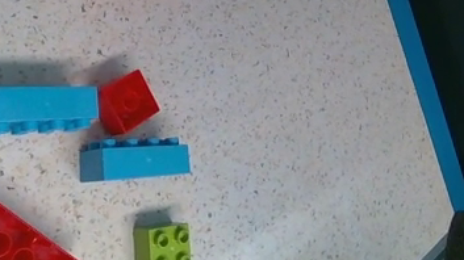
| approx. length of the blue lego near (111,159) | 0.069 metres |
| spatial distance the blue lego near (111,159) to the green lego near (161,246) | 0.069 metres |
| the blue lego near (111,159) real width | 0.023 metres |
